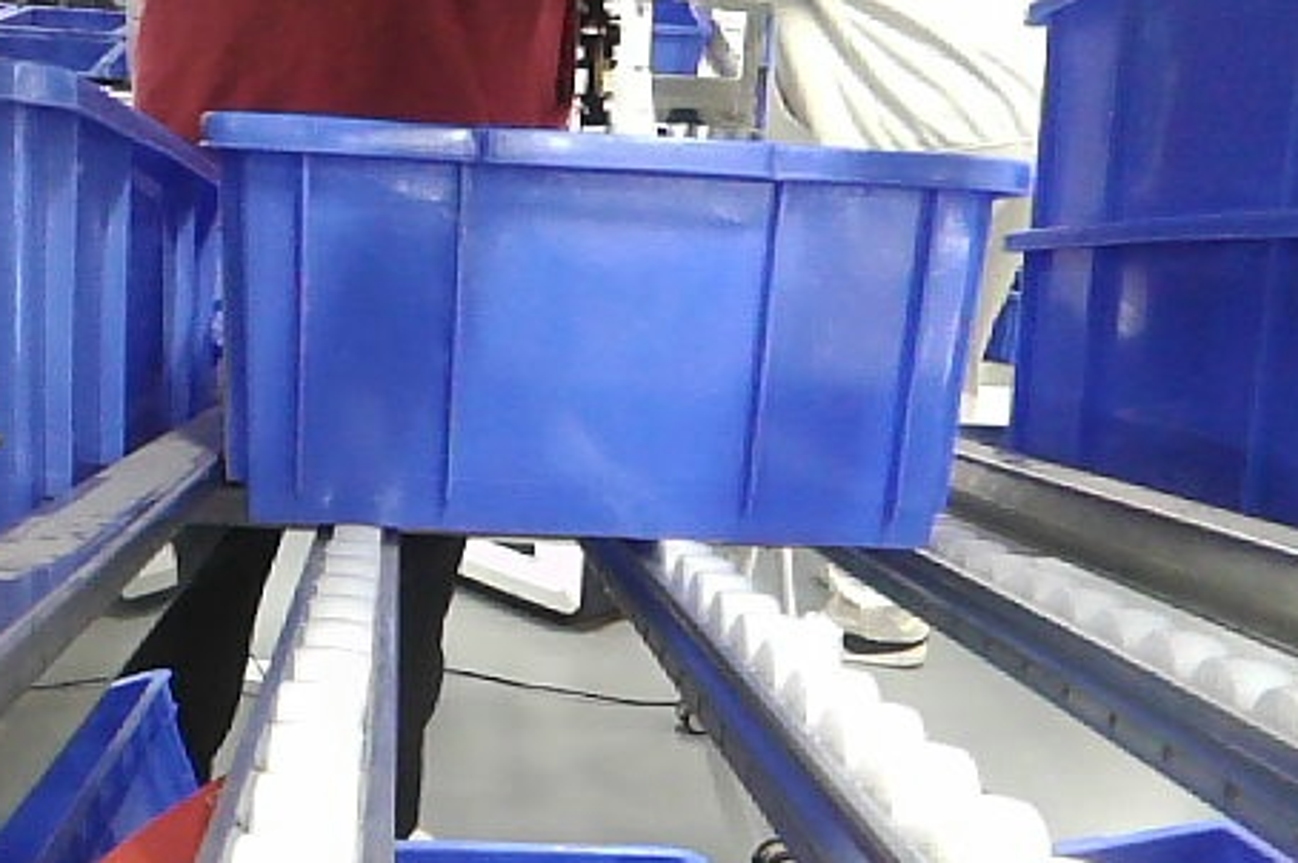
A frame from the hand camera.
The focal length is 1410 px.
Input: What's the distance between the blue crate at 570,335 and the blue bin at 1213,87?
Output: 43.3 cm
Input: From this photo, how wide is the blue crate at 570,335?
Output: 17.4 cm
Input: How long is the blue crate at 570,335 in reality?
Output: 33.3 cm
